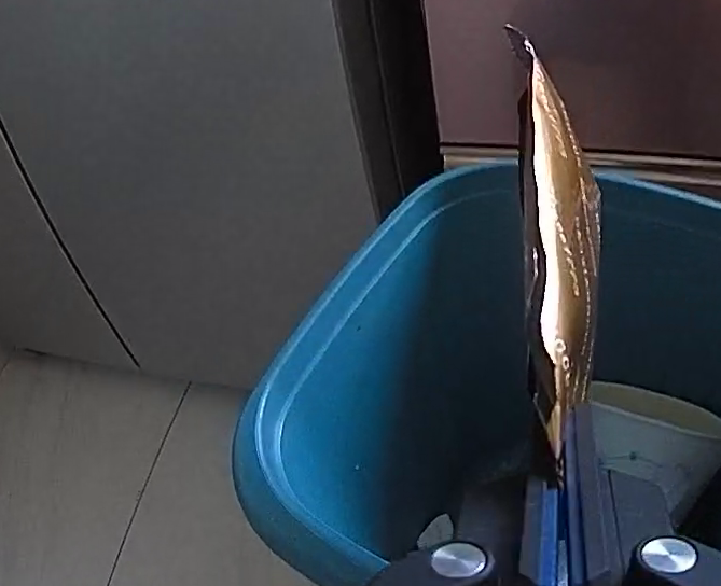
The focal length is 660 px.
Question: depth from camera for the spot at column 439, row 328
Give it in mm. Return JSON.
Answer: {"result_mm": 315}

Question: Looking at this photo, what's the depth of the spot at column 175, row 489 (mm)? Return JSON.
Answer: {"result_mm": 992}

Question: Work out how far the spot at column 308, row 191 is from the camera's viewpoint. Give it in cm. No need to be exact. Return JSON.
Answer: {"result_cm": 69}

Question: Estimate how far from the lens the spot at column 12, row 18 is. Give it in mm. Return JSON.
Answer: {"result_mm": 634}

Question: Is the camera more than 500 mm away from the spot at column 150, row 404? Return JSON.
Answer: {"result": true}

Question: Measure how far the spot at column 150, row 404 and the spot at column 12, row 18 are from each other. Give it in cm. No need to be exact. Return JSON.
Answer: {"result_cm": 68}

